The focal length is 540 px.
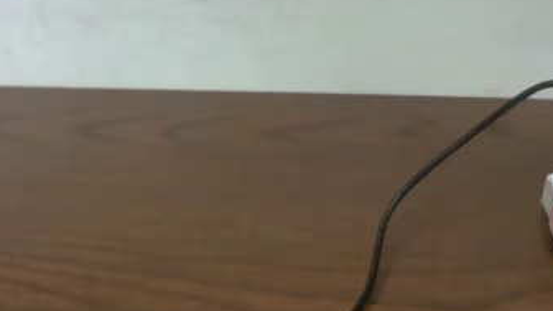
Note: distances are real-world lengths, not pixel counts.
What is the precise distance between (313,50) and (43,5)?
30.8 cm

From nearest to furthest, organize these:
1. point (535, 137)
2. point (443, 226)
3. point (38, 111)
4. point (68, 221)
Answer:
1. point (443, 226)
2. point (68, 221)
3. point (535, 137)
4. point (38, 111)

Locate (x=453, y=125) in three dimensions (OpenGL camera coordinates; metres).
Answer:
(0.182, 0.031, -0.530)

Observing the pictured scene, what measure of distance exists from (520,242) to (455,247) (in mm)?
49

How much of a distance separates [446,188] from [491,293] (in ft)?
0.41

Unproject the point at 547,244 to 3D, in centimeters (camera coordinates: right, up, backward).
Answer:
(19.5, -6.4, -35.8)

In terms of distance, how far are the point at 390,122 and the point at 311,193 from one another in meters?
0.15

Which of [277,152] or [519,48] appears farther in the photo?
[519,48]

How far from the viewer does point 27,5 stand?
0.66 metres

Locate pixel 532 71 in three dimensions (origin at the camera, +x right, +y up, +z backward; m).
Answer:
(0.288, 0.095, -0.569)

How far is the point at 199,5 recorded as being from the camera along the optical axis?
0.62 m

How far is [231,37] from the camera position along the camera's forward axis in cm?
62.5

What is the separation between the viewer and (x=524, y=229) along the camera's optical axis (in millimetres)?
375

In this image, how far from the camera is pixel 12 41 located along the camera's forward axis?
0.68 metres

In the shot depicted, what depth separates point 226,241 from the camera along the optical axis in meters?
0.40

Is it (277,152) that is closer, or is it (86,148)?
(277,152)

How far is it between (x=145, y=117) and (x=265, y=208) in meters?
0.23

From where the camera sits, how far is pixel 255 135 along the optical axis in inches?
21.37

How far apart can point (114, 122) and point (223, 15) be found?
0.17 meters

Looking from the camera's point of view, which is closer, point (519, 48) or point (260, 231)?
point (260, 231)

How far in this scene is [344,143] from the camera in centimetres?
51.5

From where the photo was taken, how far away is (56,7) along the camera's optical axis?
0.65 meters

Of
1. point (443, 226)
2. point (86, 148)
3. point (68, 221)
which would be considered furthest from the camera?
point (86, 148)
